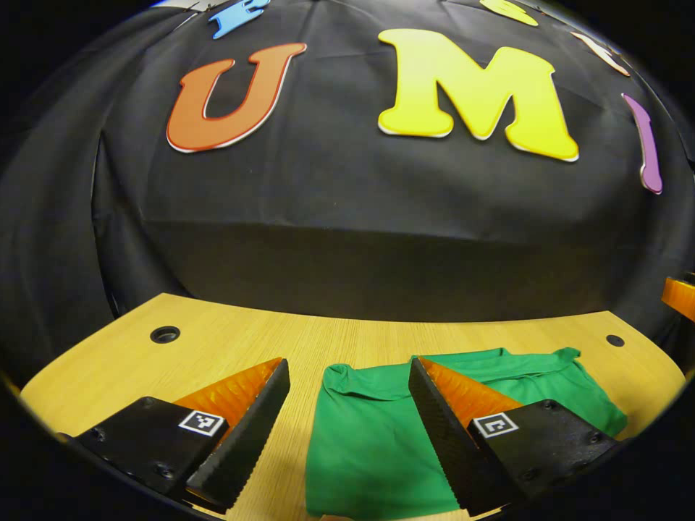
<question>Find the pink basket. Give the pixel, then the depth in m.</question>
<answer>no pink basket in view</answer>
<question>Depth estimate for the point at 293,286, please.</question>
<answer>about 0.337 meters</answer>
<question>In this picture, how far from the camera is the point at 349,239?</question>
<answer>about 0.308 meters</answer>
